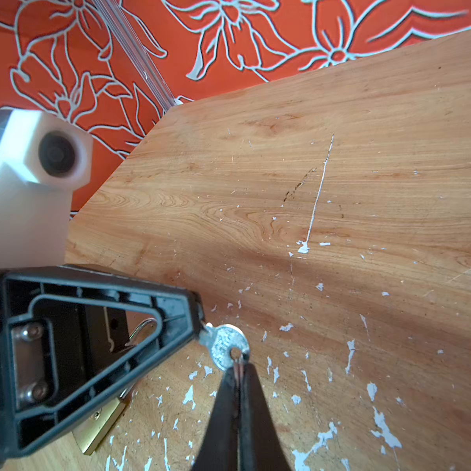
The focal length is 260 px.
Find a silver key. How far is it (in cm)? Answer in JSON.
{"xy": [224, 342], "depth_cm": 10.4}
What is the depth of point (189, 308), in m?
0.10
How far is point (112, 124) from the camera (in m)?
0.70
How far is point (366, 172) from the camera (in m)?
0.29
